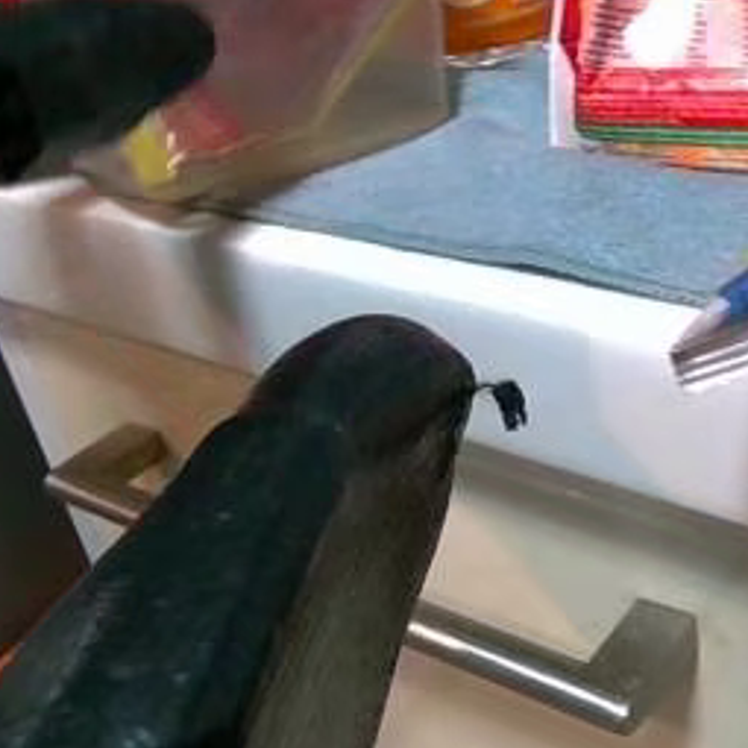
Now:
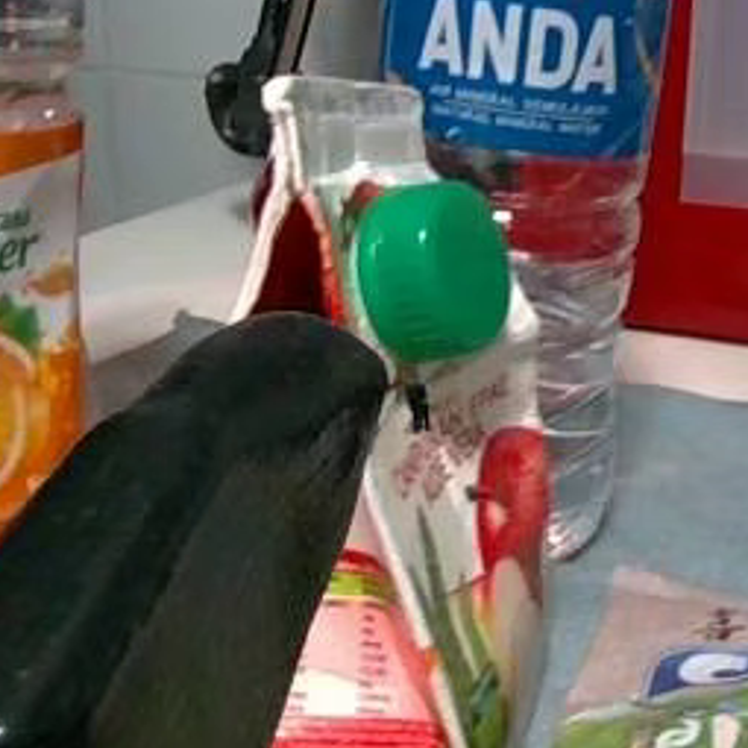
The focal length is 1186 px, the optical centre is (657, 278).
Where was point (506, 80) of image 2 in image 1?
out of view
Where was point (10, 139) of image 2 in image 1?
out of view
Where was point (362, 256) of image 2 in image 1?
out of view
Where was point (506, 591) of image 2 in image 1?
out of view
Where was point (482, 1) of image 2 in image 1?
out of view
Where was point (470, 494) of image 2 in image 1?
out of view
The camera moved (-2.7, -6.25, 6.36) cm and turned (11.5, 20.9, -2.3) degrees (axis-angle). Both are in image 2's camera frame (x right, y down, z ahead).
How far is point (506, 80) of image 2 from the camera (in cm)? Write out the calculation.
Same point in image 1: out of view, so can't triangulate
Estimated depth ≈ 22.8 cm
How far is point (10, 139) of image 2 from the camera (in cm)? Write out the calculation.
Same point in image 1: out of view, so can't triangulate
Estimated depth ≈ 23.2 cm
